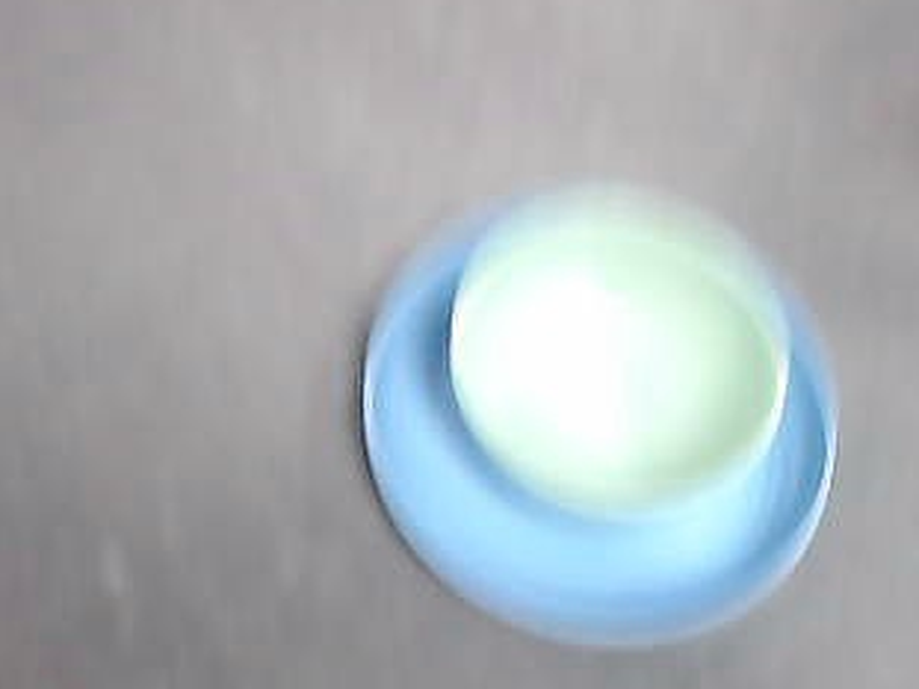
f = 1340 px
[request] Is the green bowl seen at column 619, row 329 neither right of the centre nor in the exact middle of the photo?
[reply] no
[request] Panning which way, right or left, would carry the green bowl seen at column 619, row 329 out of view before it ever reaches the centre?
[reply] left
